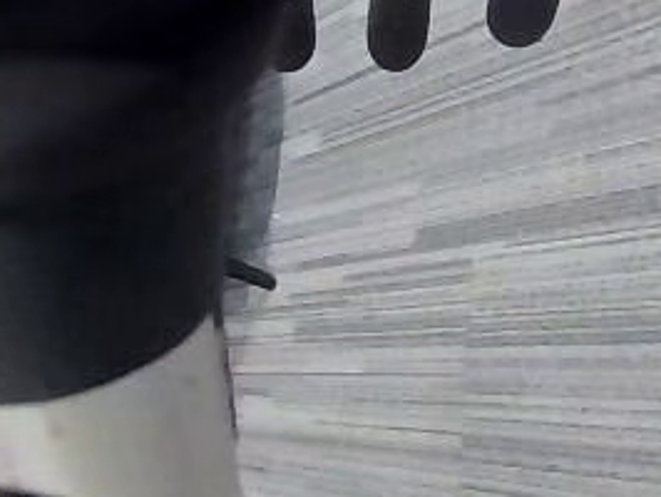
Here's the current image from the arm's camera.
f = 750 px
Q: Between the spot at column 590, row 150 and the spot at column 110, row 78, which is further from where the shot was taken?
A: The spot at column 590, row 150.
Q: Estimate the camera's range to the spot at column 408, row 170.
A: Approximately 91.6 cm.
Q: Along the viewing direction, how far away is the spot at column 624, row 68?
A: Approximately 72.1 cm.
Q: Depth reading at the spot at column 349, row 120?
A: Approximately 102.7 cm.
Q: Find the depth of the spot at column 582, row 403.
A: Approximately 67.8 cm.
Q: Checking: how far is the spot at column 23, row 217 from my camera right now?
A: Approximately 4.6 cm.
